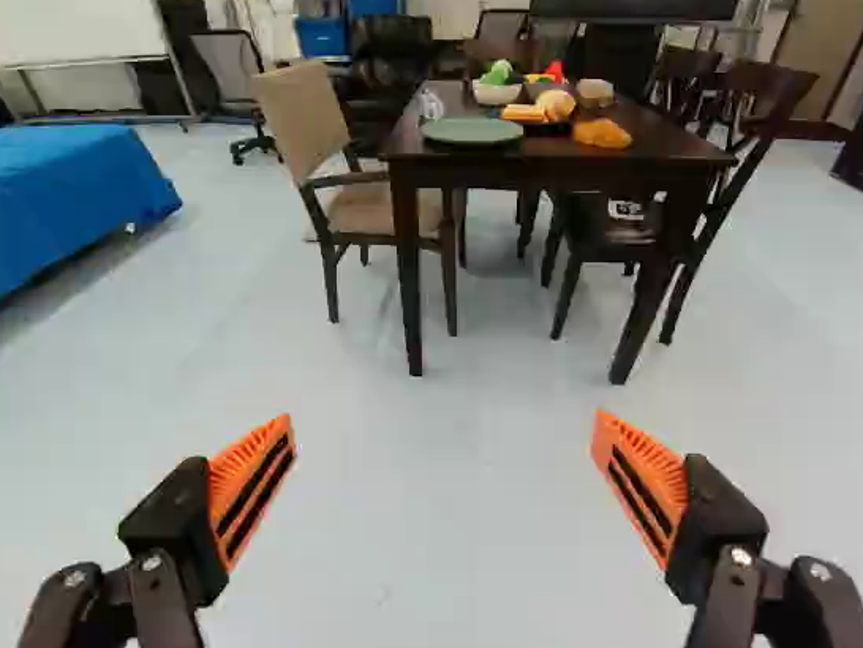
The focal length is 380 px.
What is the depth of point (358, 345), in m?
1.346
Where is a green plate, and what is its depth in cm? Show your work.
Position in the image: (489, 131)
Opposite edges: (422, 131), (522, 131)
Apparent size = 522 - 422 = 100 px
Actual size ≈ 23.4 cm
Distance from the camera = focal length * actual size / apparent size = 380 * 23.4 / 100 = 88.9 cm
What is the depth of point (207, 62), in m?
2.594
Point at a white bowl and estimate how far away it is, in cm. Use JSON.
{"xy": [489, 95], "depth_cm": 116.5}
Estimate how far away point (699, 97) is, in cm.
129.8
